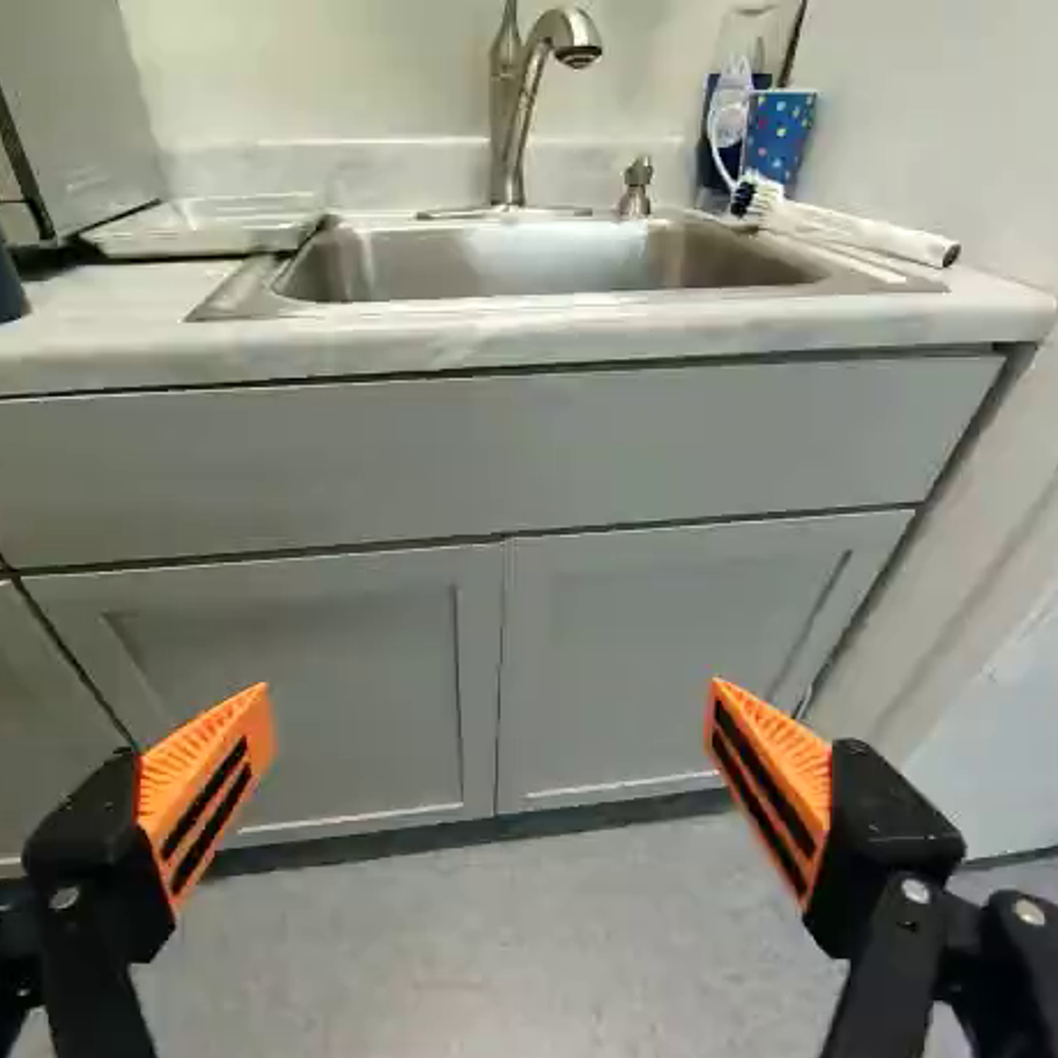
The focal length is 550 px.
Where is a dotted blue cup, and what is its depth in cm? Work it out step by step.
Position in the image: (782, 114)
Opposite edges: (748, 135), (805, 142)
Apparent span = sqrt((805 - 748)^2 + (142 - 135)^2) = 57 px
True span: about 7.6 cm
Distance from the camera = focal length * true span / apparent span = 550 * 7.6 / 57 = 73.3 cm
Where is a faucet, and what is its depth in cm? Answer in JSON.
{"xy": [563, 33], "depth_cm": 54.6}
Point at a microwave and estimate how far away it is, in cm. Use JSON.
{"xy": [40, 70], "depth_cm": 49.4}
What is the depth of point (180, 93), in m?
0.75
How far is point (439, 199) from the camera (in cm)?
84.8
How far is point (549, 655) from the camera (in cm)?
65.4
